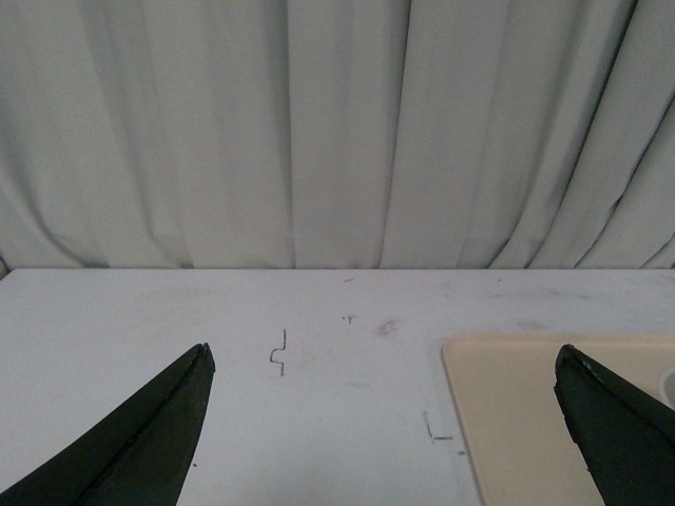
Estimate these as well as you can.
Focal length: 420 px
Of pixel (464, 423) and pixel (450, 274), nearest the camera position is pixel (464, 423).
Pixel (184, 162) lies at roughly 0.470 meters from the camera.
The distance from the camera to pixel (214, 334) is 0.478 meters.
